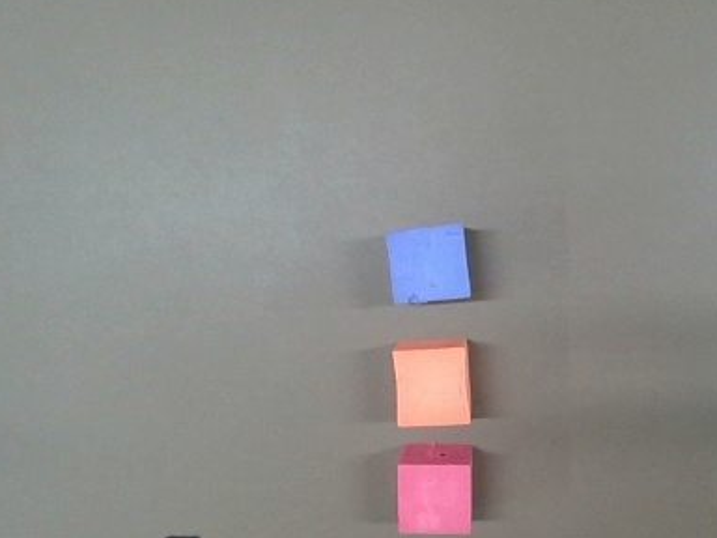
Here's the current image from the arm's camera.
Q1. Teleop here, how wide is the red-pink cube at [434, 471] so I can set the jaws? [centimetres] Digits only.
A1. 6.0

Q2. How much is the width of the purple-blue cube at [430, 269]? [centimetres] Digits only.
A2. 5.9

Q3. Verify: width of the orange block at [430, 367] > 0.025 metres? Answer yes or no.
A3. yes

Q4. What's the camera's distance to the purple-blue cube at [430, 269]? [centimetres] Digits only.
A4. 57.7

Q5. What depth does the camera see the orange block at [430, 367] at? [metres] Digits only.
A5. 0.587

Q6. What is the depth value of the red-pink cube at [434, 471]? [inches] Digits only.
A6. 23.3

